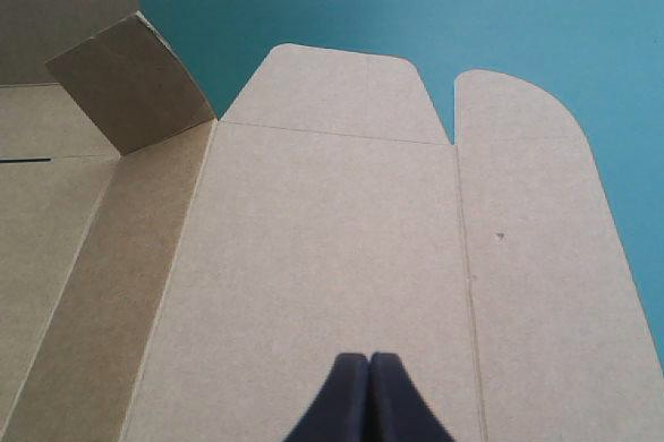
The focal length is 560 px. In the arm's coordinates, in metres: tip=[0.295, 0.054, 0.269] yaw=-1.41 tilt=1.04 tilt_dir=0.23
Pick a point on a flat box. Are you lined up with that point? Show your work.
Flat box: pixel (329, 249)
Spot straight below the gripper: below the picture
Offset right in the picture: about -0.040 m
Offset up in the picture: about 0.172 m
Picture right, in the arm's axes = (cos(yaw), sin(yaw)) = (cos(-1.41), sin(-1.41)) = (0.160, -0.987)
Picture up, in the arm's axes = (-sin(yaw), cos(yaw)) = (0.987, 0.160)
Move = offset right * picture right + offset up * picture up = -0.040 * (0.160, -0.987) + 0.172 * (0.987, 0.160) = (0.163, 0.067) m
Goal = tip + move = (0.295, 0.054) + (0.163, 0.067) = (0.458, 0.121) m
Length of the move = sqrt(0.163^2 + 0.067^2) = 0.176 m
Lined up (within 0.02 m)? 0.176 >= 0.02, so no
